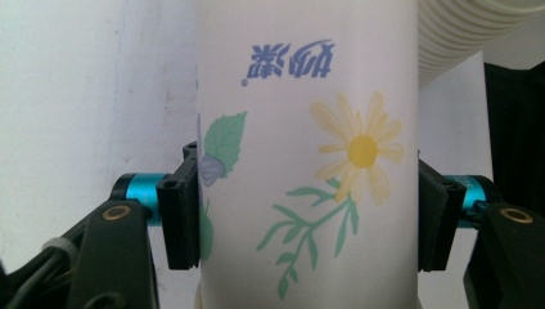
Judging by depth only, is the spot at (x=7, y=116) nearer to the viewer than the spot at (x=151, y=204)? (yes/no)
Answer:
no
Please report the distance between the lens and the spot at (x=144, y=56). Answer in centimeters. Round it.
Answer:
It's about 21 centimeters away.
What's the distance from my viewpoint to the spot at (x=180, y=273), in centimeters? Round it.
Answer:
19 centimeters from the camera.
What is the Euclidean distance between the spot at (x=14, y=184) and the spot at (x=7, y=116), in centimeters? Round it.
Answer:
The distance is about 5 centimeters.
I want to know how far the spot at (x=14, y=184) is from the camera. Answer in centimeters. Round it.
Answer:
The camera is 19 centimeters from the spot at (x=14, y=184).
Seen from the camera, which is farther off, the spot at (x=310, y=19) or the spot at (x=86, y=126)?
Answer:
The spot at (x=86, y=126), I'd say.
